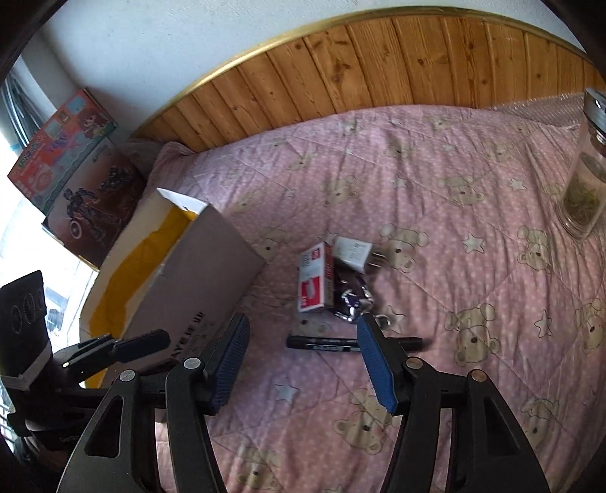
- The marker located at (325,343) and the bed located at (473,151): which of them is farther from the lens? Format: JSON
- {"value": "bed"}
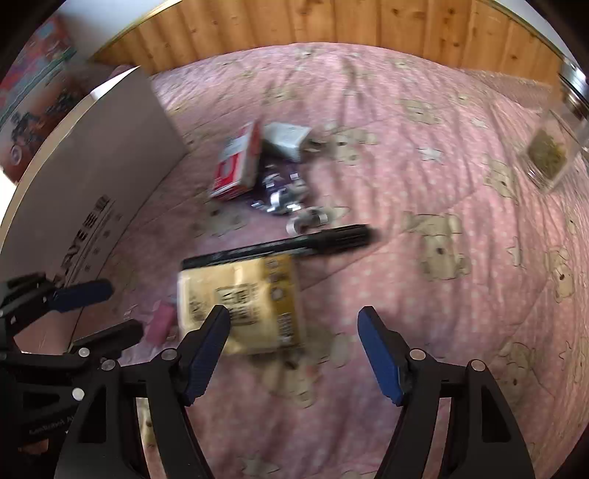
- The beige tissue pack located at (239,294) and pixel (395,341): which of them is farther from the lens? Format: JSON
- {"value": "beige tissue pack located at (239,294)"}
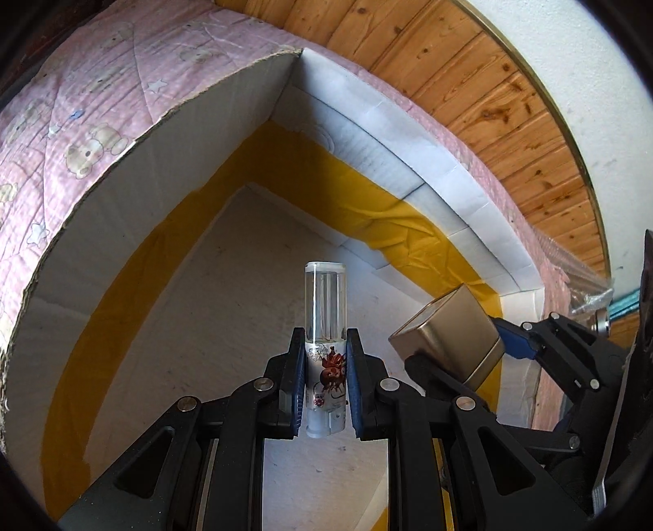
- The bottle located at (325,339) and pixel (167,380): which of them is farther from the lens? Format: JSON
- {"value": "pixel (167,380)"}
